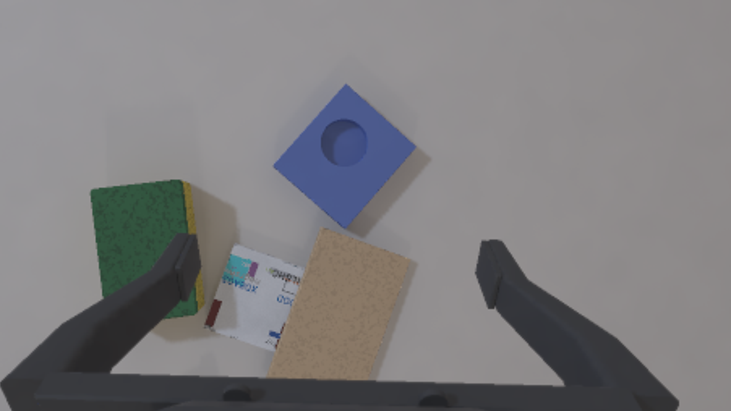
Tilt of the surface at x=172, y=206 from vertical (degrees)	90°
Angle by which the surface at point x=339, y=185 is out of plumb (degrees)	90°
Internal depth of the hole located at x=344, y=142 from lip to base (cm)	1.0 cm
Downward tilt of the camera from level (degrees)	81°
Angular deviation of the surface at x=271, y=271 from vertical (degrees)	90°
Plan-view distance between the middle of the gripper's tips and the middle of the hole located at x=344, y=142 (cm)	7.3 cm
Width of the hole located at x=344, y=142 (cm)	3.8 cm
